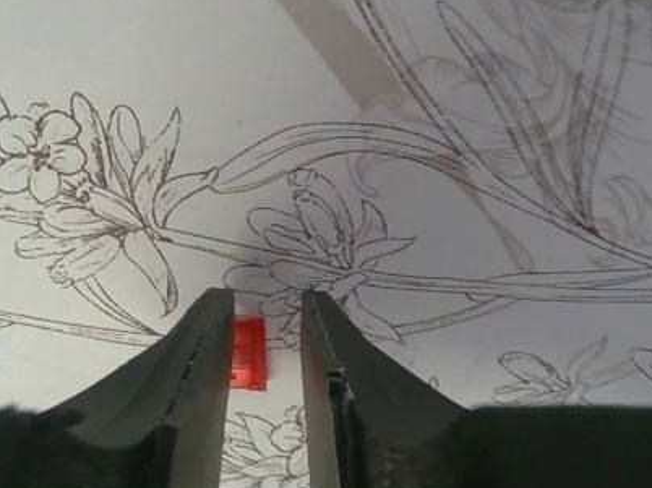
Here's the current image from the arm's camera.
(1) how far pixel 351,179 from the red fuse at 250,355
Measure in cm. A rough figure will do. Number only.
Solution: 5
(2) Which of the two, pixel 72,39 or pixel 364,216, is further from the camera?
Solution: pixel 364,216
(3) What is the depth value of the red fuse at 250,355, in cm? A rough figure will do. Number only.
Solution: 16
